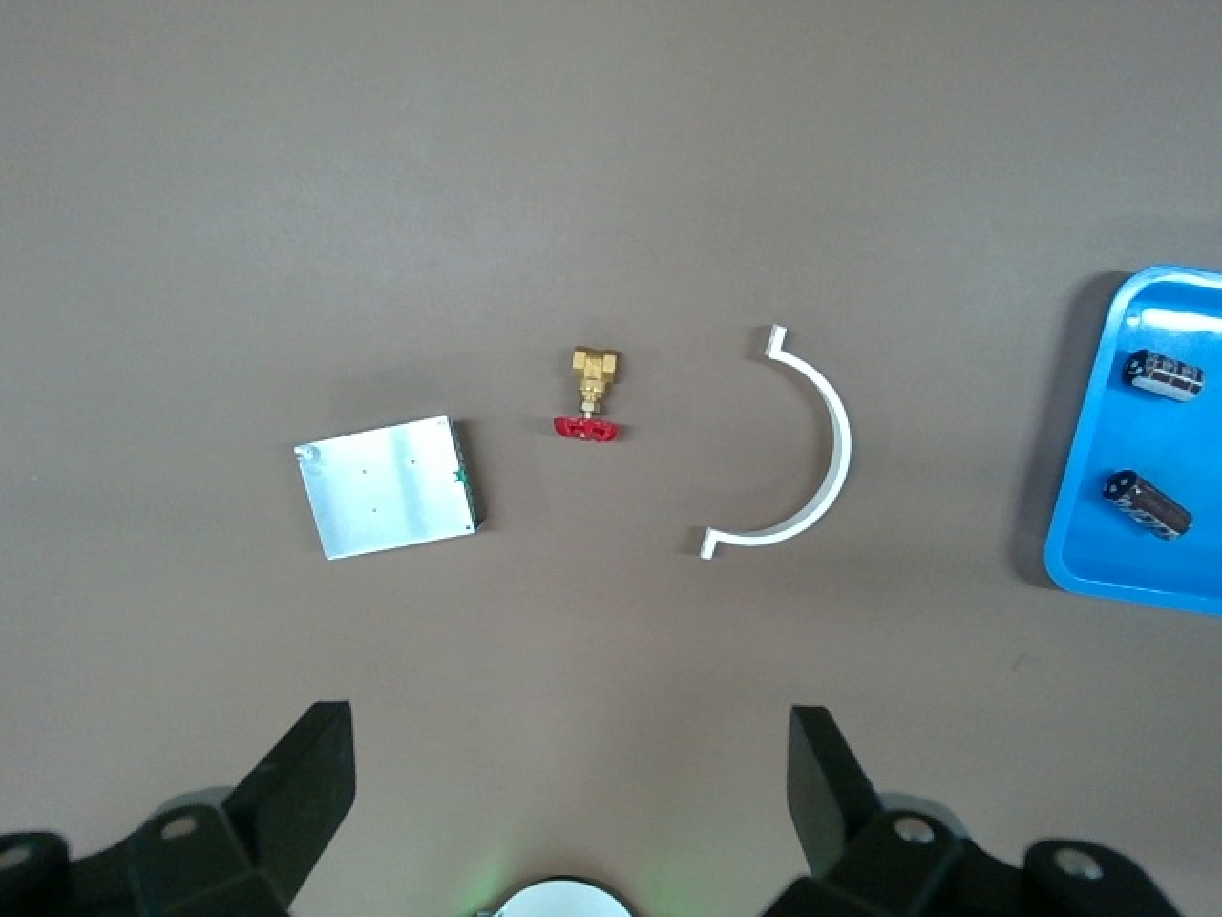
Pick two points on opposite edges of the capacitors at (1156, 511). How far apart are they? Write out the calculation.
Actual size ≈ 7.0 cm
Opposite edges: (1109, 477), (1184, 532)
Size in pixels = √((1184 − 1109)² + (532 − 477)²) = 93 px
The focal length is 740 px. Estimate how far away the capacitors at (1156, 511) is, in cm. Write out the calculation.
Depth = focal length × actual size ÷ size in pixels = 740 × 7.0 ÷ 93 = 55.7 cm
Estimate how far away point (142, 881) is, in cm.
9.4
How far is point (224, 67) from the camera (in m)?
0.581
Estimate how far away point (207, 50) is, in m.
0.580
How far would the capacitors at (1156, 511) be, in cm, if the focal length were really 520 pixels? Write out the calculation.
Depth = focal length × actual size ÷ size in pixels = 520 × 7.0 ÷ 93 = 39.1 cm
